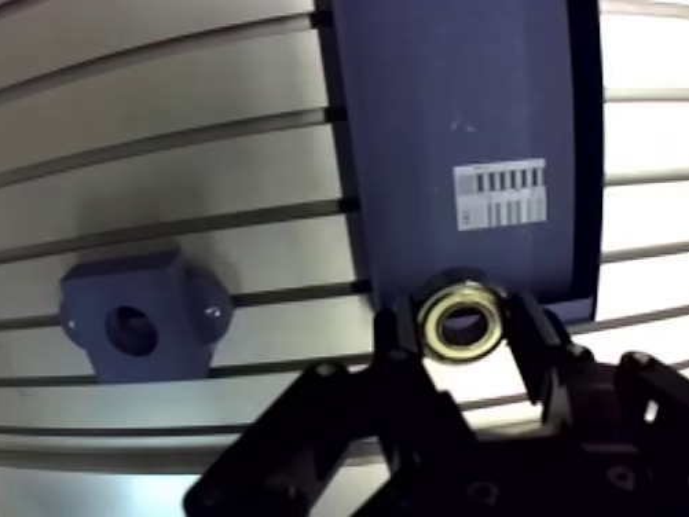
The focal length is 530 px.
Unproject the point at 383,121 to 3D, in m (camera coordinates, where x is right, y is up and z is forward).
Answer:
(0.019, 0.068, 0.258)

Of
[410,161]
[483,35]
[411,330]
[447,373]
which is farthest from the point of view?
[447,373]

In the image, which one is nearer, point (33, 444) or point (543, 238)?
point (543, 238)

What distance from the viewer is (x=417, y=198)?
274 millimetres

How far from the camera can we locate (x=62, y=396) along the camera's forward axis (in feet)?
1.127

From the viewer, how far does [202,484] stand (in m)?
0.090

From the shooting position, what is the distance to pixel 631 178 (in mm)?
276

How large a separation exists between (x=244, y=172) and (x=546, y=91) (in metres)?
0.164

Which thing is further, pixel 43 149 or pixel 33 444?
pixel 33 444

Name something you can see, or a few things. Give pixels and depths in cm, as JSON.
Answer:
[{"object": "housing", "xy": [138, 322], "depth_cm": 30.2}, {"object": "dark rectangular tray", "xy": [458, 123], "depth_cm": 25.7}, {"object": "bearing", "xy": [462, 322], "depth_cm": 17.7}, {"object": "white label", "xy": [499, 193], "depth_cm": 27.2}]

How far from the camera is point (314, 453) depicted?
11.4 centimetres

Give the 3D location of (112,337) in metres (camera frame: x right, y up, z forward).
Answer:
(-0.140, -0.047, 0.293)

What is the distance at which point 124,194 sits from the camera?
28.1cm

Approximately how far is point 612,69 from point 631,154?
5.1cm

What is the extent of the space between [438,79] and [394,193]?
64 mm

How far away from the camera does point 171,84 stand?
25.5 centimetres

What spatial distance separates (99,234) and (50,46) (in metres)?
0.118

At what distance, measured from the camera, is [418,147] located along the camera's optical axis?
0.862ft
